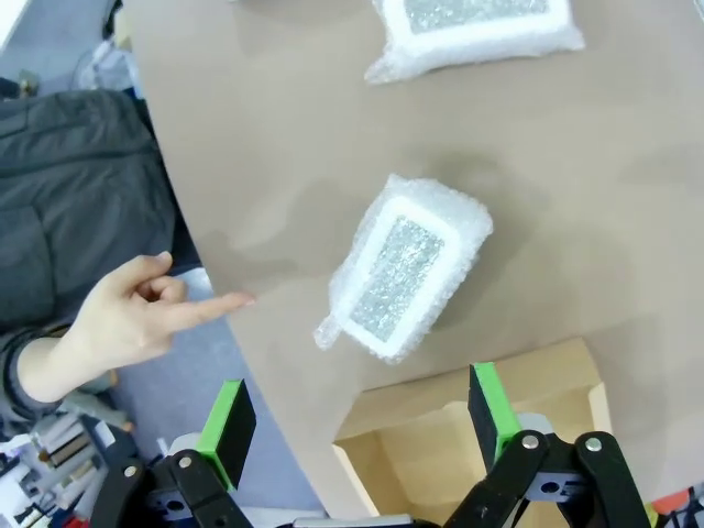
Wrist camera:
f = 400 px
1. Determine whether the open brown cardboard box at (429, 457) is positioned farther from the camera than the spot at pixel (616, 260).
yes
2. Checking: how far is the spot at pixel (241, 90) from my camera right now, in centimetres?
The spot at pixel (241, 90) sits about 37.5 centimetres away.
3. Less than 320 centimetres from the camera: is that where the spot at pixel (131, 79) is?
yes
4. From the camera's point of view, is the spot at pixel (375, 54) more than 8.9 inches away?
yes
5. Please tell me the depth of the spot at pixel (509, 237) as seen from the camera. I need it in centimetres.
About 33.3 centimetres from the camera.
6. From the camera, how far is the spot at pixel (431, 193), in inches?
I'd say 11.5 inches.
